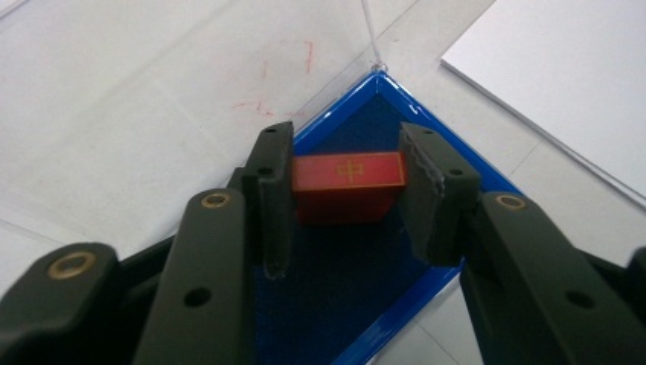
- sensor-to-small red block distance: 10cm
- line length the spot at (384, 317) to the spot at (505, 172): 8cm
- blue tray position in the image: (372, 123)
